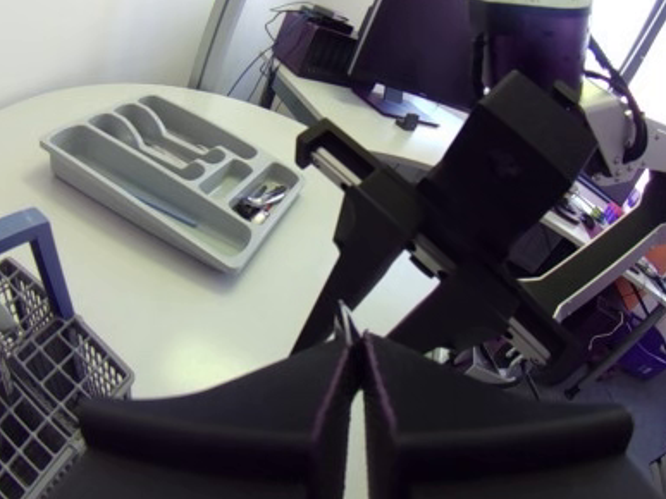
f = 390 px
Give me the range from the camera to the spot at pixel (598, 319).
about 134.3 centimetres
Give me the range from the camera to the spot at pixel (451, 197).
about 15.2 centimetres
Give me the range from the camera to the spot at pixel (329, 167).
about 17.8 centimetres
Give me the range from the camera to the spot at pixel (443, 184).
about 15.2 centimetres
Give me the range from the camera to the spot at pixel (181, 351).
about 36.9 centimetres
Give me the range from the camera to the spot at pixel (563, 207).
about 138.5 centimetres
